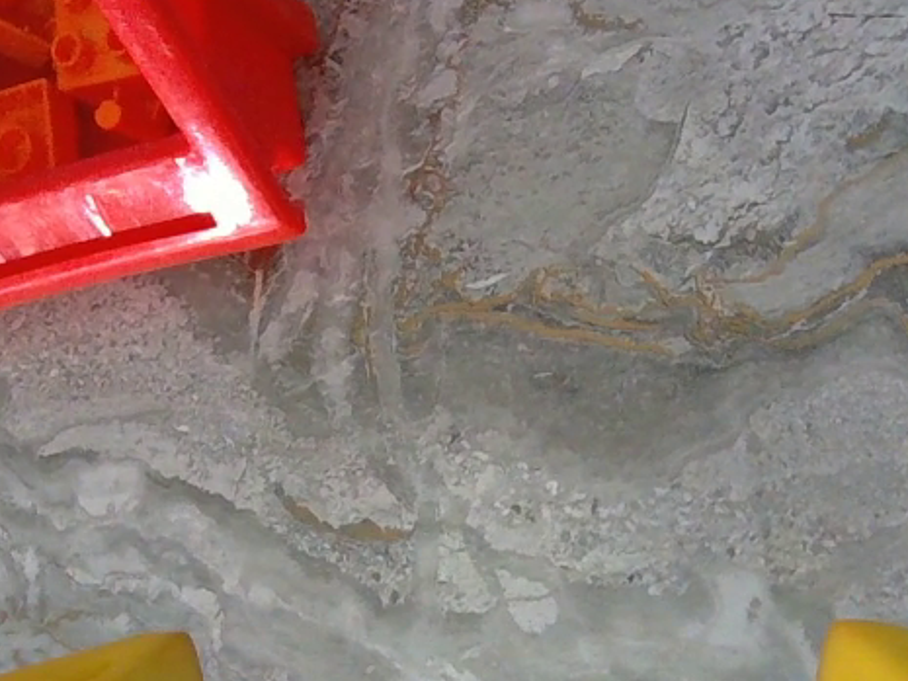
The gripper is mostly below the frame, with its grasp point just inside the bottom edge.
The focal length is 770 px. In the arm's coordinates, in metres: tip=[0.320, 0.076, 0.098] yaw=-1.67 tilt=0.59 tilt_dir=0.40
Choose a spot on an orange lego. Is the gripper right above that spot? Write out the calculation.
Orange lego: at (16, 131)
Spot straight below the gripper: (621, 557)
Error right in the picture ≈ -0.155 m
Error up in the picture ≈ 0.111 m
Picture right, in the arm's axes = (cos(yaw), sin(yaw)) = (cos(-1.67), sin(-1.67)) = (-0.099, -0.995)
Picture up, in the arm's axes = (-sin(yaw), cos(yaw)) = (0.995, -0.099)
Move = error right × picture right + error up × picture up = -0.155 × (-0.099, -0.995) + 0.111 × (0.995, -0.099) = (0.126, 0.143) m
New position = tip + move = (0.320, 0.076) + (0.126, 0.143) = (0.446, 0.219) m
Distance to move = √(0.126² + 0.143²) = 0.191 m
Lined up (within 0.02 m)? 0.191 ≥ 0.02, so no
